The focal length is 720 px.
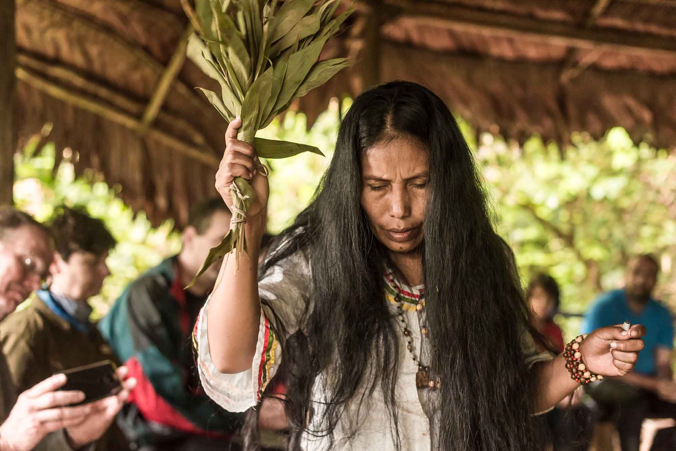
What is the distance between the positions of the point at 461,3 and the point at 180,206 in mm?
2156

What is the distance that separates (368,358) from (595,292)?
8.00 m

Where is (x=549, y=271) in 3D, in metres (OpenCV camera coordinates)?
(2.64, 0.57, 9.02)

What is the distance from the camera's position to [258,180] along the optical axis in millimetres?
1483

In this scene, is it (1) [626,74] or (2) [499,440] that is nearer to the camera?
(2) [499,440]

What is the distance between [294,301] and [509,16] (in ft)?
9.23

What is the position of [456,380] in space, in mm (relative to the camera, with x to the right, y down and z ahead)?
(280, 367, 1711)

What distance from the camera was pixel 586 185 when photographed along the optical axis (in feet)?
29.1

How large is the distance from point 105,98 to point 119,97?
9cm

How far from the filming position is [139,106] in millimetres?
4359

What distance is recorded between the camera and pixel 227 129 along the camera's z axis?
142 cm

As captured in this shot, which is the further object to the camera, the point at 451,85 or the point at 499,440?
the point at 451,85

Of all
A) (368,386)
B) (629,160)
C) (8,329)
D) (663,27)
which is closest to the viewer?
(368,386)

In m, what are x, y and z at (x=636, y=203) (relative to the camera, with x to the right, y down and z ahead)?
(3.66, -0.27, 8.86)

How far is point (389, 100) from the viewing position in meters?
1.77

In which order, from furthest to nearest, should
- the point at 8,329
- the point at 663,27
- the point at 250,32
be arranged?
the point at 663,27
the point at 8,329
the point at 250,32

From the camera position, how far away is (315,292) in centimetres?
175

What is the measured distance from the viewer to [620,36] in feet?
13.4

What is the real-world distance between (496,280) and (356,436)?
0.53 meters

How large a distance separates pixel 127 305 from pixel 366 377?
79.4 inches

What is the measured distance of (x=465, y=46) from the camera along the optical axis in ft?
14.4

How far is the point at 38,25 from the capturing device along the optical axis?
3.77 m

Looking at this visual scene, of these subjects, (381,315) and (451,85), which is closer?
(381,315)
